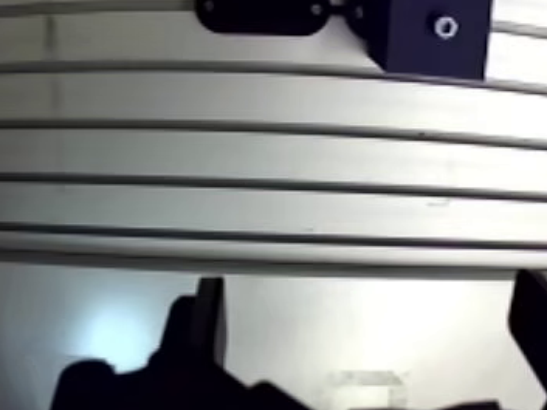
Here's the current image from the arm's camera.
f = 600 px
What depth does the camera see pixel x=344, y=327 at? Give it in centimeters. Around 55.3 cm.
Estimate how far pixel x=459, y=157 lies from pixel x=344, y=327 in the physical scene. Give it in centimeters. It comes to 19.1 cm.
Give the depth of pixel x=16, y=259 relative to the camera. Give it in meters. 0.525 m or so.
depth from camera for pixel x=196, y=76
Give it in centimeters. The camera is 47.2 cm from pixel x=196, y=76.
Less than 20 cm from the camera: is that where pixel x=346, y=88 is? no
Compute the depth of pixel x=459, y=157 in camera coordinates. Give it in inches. That's 19.6 in.
